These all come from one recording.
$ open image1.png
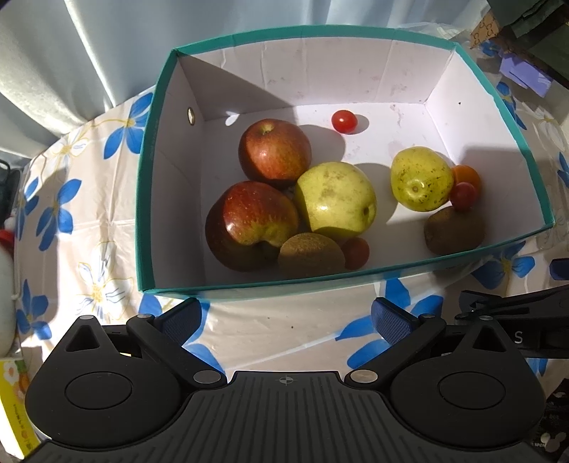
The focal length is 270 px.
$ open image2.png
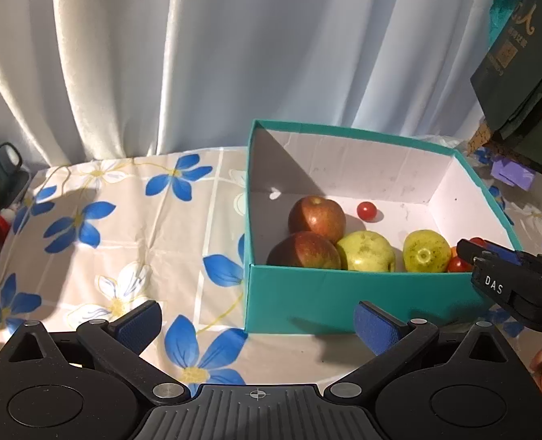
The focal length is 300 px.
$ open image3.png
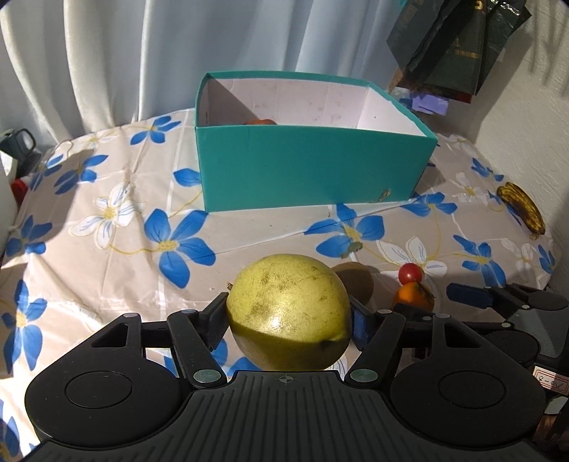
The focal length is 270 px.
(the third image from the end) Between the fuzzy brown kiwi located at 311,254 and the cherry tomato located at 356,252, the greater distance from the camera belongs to the cherry tomato.
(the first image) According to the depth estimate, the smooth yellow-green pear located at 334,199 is 18.5 cm from the camera.
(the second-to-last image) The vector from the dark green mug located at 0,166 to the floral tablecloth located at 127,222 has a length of 27.4 cm.
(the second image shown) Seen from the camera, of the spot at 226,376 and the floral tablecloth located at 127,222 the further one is the floral tablecloth located at 127,222.
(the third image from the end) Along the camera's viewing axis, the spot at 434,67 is 21.6 cm out.
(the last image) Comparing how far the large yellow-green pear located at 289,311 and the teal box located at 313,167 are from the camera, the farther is the teal box.
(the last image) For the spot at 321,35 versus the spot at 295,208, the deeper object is the spot at 321,35.
